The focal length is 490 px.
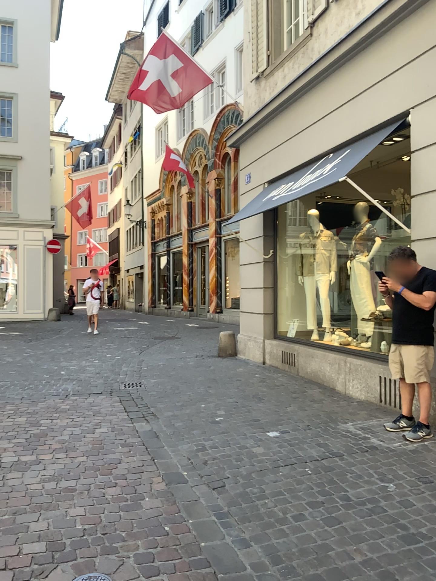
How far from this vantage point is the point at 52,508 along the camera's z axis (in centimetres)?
279

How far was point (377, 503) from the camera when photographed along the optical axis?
9.29 ft

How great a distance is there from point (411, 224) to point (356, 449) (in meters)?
2.06

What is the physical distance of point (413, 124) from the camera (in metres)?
4.40

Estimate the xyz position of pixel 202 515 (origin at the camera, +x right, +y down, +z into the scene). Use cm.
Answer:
(-10, 128, 277)

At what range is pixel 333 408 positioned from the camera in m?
4.82

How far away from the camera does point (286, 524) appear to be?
8.65ft

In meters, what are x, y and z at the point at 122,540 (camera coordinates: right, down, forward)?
(-0.49, 1.27, 2.47)

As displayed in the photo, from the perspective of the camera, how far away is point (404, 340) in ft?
12.8

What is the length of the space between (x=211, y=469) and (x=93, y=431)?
1.33m

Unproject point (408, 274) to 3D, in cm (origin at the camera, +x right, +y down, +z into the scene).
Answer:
(154, -12, 396)

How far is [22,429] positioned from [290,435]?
2337 millimetres

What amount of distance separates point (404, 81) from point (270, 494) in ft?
12.5

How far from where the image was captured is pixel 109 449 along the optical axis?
379 cm

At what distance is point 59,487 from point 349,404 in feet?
9.94

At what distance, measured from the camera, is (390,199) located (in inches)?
179

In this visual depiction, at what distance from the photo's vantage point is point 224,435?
4121 millimetres
